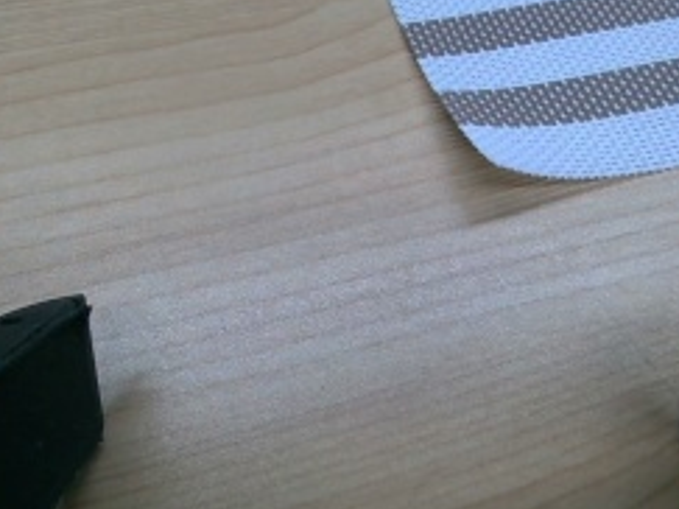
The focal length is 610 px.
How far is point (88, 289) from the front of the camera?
0.348 feet

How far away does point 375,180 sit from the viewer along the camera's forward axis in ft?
0.385

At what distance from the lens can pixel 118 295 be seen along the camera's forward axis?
0.347 ft

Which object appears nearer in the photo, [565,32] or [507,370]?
[507,370]

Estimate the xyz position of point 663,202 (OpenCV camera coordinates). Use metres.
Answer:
(0.061, -0.010, 0.116)

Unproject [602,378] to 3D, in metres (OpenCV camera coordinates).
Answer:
(0.044, 0.021, 0.100)

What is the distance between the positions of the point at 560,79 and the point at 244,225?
7.2 cm

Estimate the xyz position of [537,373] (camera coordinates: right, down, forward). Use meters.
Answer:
(0.033, 0.020, 0.100)

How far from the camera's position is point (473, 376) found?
0.327 feet

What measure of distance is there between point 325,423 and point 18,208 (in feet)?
0.232

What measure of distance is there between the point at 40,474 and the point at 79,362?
1.5cm

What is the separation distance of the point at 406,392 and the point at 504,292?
26mm

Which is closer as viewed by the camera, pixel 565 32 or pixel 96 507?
pixel 96 507

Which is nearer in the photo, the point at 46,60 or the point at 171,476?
the point at 171,476

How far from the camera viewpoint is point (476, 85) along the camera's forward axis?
0.417ft

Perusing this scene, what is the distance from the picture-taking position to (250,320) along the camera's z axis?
104 mm

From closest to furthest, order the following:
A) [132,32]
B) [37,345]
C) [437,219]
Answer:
[37,345], [437,219], [132,32]

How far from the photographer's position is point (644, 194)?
0.117 metres

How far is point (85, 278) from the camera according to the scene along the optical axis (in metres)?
0.107

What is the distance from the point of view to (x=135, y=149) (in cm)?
12.0

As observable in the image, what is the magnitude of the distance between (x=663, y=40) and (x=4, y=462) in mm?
146

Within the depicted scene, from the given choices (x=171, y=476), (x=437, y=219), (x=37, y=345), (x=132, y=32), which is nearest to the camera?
(x=37, y=345)

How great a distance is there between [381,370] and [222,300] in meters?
0.030
